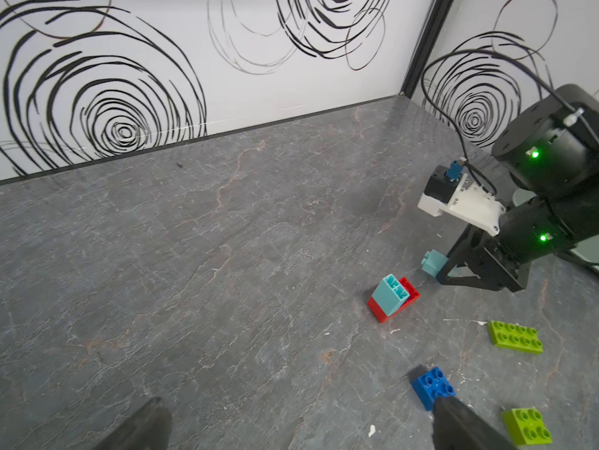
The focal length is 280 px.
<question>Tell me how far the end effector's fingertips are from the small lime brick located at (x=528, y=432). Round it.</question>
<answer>My estimate: 0.34 m.</answer>
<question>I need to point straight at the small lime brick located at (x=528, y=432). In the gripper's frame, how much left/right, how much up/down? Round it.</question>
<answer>It's 0.24 m right and 0.21 m down.</answer>
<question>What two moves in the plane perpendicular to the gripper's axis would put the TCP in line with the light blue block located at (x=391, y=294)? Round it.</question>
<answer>It's 0.11 m right and 0.11 m down.</answer>
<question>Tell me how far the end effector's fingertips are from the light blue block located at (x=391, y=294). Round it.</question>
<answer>My estimate: 0.26 m.</answer>
